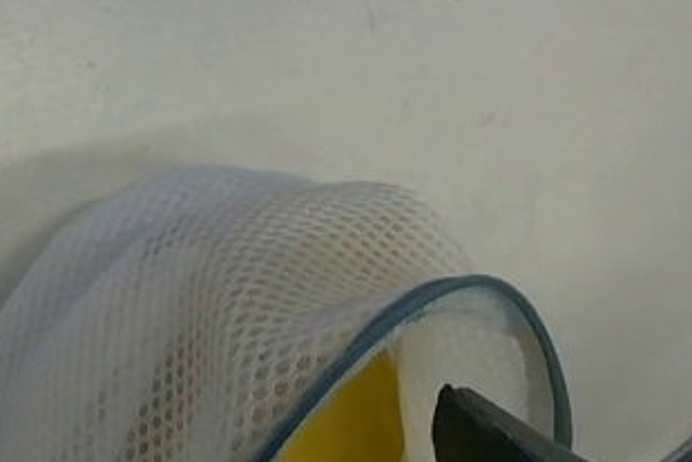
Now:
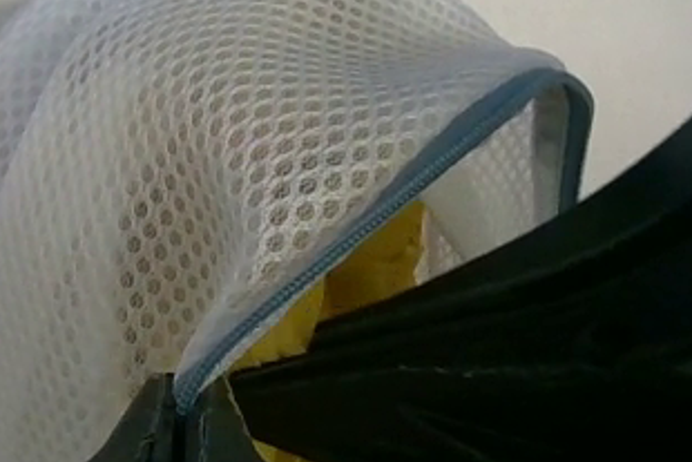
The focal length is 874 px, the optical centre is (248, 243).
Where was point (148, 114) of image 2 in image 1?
[157, 298]
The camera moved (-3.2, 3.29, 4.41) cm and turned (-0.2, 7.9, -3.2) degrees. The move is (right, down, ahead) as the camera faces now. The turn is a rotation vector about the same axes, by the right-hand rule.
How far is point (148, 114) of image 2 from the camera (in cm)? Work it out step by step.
Same point in image 1: (157, 298)
Lens distortion: small
Without the rotation = (157, 298) rotated by (0.2, -7.9, 3.2) degrees = (30, 288)
Disparity in y = 288 − 114 = 174 px
Pixels from centre = 288 − 243 = 45 px
Depth = (focal length × move down − pixels from centre × move ahead) / disparity = (874 × 3.29 − 45 × 4.41) / 174 = (2875.46 − 198.45) / 174 = 2677.01 / 174 = 15.4 cm
